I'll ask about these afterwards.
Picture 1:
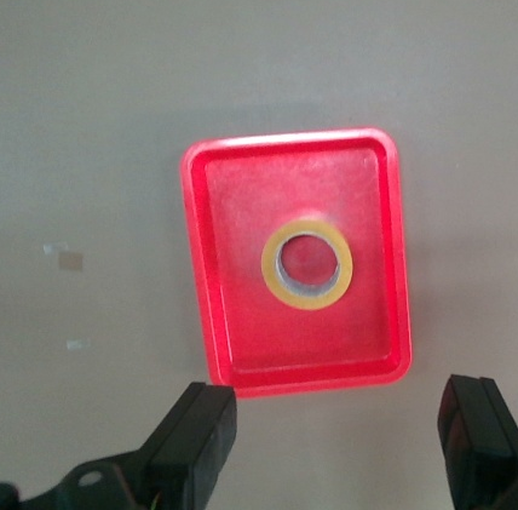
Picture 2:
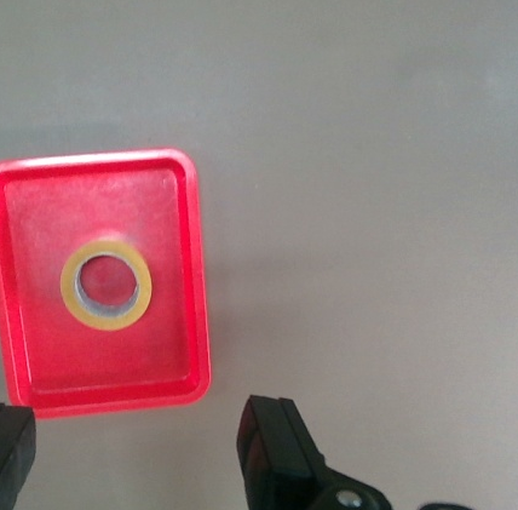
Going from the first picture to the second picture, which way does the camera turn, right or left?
Right.
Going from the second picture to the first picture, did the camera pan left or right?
Left.
